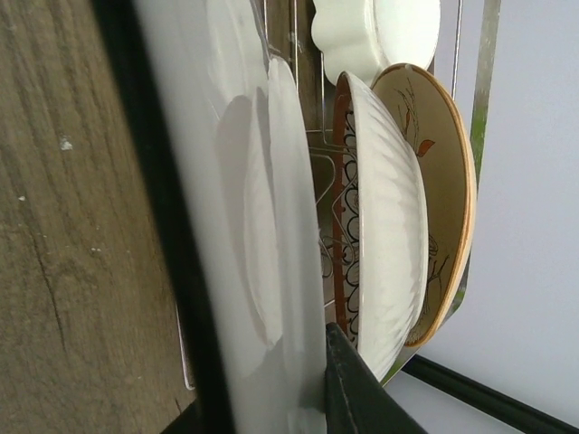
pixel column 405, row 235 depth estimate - 161 mm
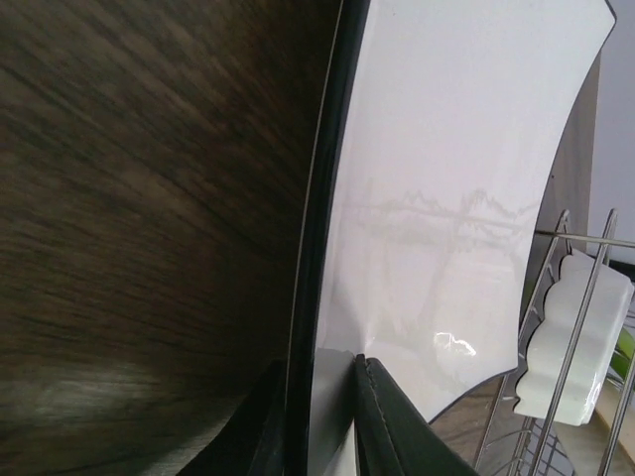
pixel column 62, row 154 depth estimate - 52 mm
